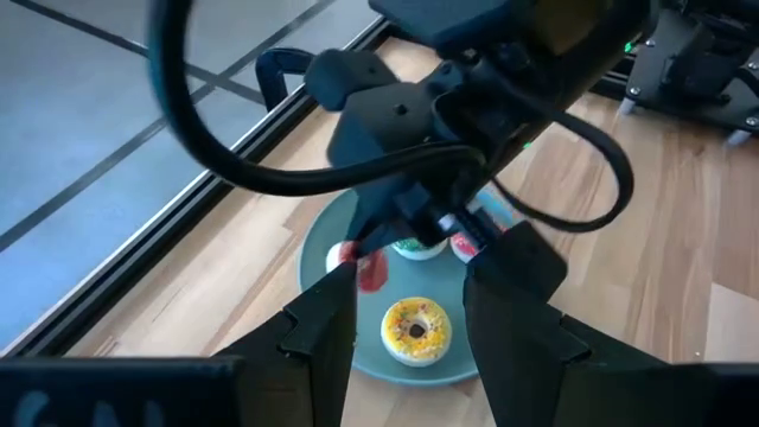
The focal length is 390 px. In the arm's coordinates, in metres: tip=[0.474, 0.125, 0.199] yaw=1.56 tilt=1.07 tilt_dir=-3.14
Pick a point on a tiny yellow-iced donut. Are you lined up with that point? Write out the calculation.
Tiny yellow-iced donut: pixel (415, 322)
Spot straight below the gripper: below the image
Gap right in the image ≈ 0.009 m
Gap up in the image ≈ 0.069 m
Image right, in the arm's axes = (cos(yaw), sin(yaw)) = (cos(1.56), sin(1.56)) = (0.011, 1.000)
Image up, in the arm's axes = (-sin(yaw), cos(yaw)) = (-1.000, 0.011)
Move = gap right * image right + gap up * image up = 0.009 * (0.011, 1.000) + 0.069 * (-1.000, 0.011) = (-0.069, 0.010) m
Goal = tip + move = (0.474, 0.125) + (-0.069, 0.010) = (0.405, 0.135) m
Length of the move = sqrt((-0.069)^2 + 0.010^2) = 0.070 m
Lined up (within 0.02 m)? 0.070 >= 0.02, so no
